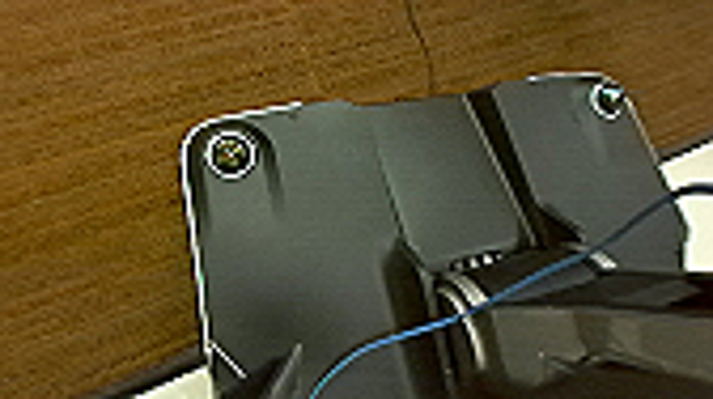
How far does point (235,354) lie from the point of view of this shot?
The depth of point (235,354) is 0.386 meters.
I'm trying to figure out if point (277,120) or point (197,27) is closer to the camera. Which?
Of point (197,27) and point (277,120), the one nearer the lens is point (277,120).
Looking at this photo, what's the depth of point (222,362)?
The camera is separated from point (222,362) by 0.382 meters.
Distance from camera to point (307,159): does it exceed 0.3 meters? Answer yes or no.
yes
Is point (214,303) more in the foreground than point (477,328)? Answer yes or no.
no
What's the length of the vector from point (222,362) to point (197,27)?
Between point (222,362) and point (197,27), the distance is 0.532 meters.
